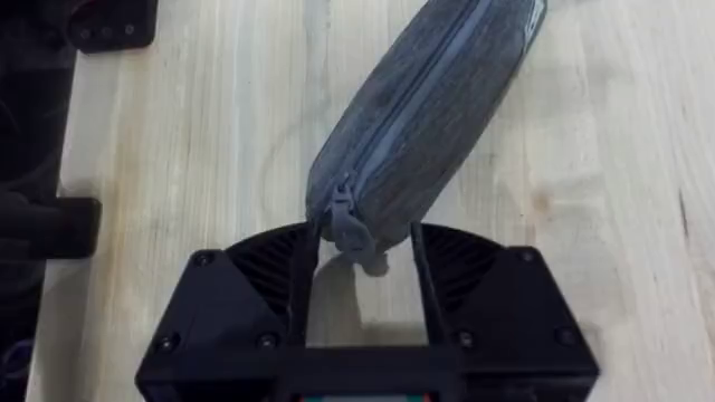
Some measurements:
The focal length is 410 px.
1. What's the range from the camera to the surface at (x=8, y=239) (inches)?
Its depth is about 10.6 in.
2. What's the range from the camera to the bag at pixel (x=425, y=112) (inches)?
Its depth is about 8.2 in.
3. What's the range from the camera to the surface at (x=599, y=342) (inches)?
Its depth is about 9.8 in.
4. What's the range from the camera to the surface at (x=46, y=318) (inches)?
Its depth is about 12.0 in.
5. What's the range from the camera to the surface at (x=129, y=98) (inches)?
Its depth is about 13.1 in.
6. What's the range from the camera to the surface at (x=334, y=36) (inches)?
Its depth is about 12.6 in.
